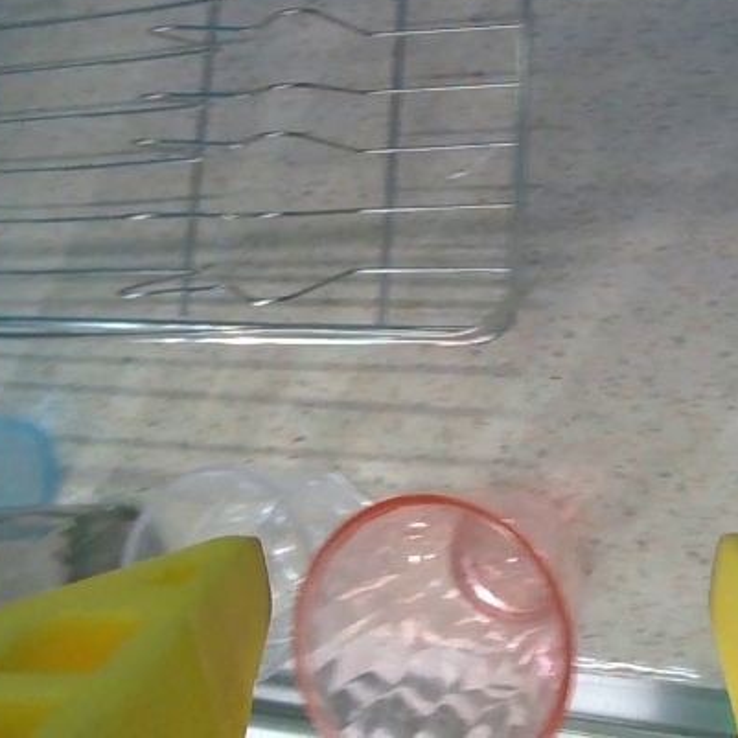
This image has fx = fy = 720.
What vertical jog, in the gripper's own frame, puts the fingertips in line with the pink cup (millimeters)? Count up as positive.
-143

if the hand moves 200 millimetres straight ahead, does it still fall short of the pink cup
nope

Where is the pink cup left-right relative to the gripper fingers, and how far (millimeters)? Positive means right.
-18

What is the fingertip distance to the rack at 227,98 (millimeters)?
378

